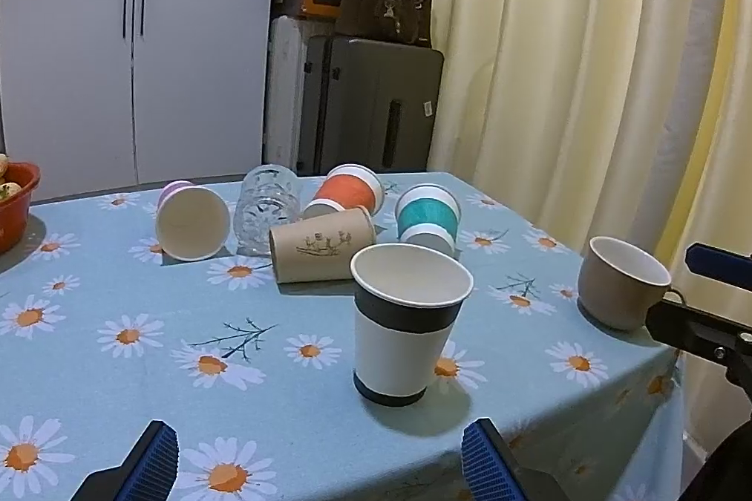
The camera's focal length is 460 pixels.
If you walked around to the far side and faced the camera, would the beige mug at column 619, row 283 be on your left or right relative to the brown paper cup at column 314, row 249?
Left
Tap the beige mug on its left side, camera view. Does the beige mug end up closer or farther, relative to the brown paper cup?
Farther
